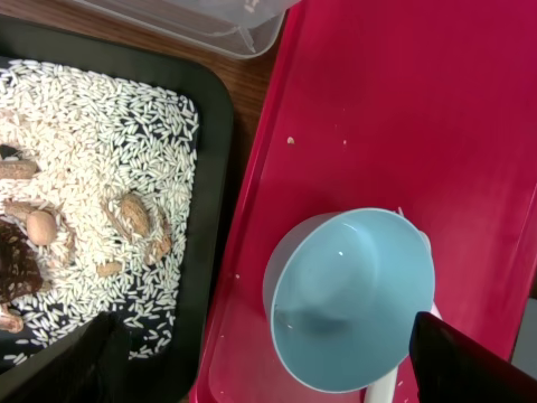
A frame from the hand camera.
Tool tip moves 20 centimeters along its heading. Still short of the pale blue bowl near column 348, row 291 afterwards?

No.

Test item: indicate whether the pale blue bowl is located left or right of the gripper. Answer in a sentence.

Compared with the jaws, the pale blue bowl is off to the right.

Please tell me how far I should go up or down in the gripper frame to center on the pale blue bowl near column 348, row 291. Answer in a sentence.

For the arm to point straight at the pale blue bowl near column 348, row 291, its up/down shift in the gripper frame is 10.7 centimeters down.

